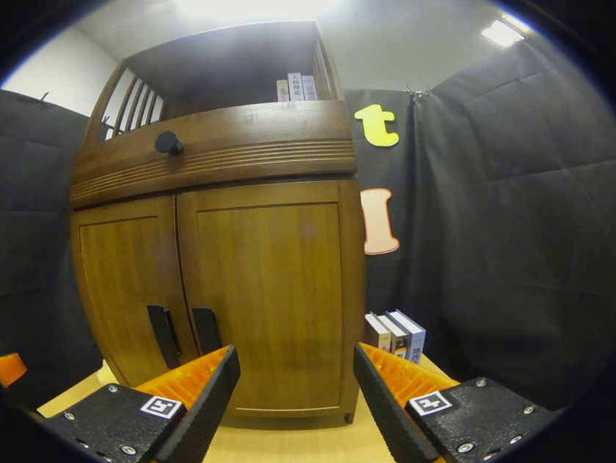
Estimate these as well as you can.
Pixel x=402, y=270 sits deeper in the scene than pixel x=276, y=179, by 77.1 cm.
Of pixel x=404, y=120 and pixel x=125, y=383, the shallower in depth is pixel x=125, y=383.
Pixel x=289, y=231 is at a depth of 35.5 cm.
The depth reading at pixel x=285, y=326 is 36.5 cm.
